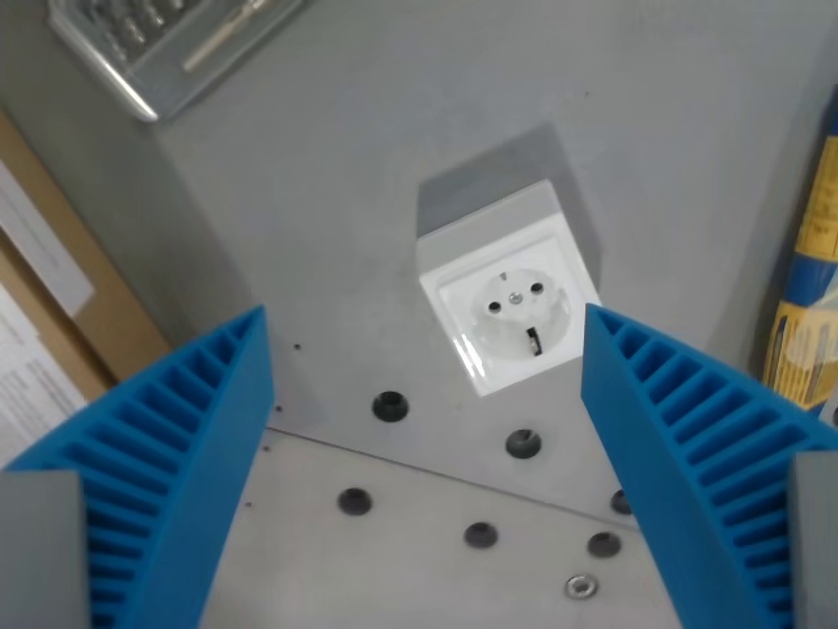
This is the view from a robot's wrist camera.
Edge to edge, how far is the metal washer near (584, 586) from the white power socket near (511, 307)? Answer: About 0.156 meters.
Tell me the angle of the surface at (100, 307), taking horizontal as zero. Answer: About 87 degrees.
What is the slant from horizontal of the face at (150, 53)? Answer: About 4 degrees.
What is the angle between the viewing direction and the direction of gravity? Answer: About 24 degrees.
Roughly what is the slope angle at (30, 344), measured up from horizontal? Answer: About 1 degree.
